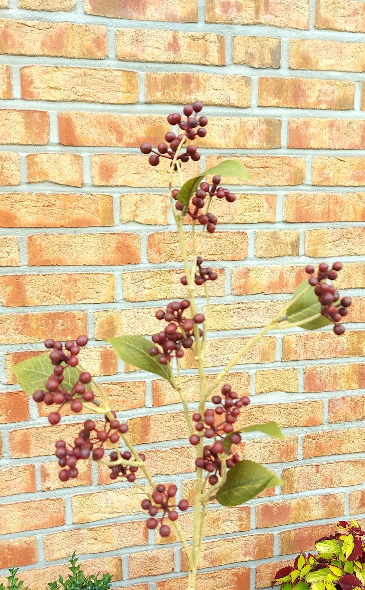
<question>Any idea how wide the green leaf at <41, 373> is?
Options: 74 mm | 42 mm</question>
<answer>42 mm</answer>
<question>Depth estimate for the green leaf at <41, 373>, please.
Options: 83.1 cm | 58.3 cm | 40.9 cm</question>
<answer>83.1 cm</answer>
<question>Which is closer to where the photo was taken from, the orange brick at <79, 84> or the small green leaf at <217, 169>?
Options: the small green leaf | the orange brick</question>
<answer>the small green leaf</answer>
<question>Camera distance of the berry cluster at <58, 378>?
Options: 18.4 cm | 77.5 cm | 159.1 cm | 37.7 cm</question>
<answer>77.5 cm</answer>
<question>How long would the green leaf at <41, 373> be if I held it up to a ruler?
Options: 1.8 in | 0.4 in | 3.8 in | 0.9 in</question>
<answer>3.8 in</answer>
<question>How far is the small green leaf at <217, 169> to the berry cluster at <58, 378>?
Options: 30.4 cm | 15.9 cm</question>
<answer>30.4 cm</answer>
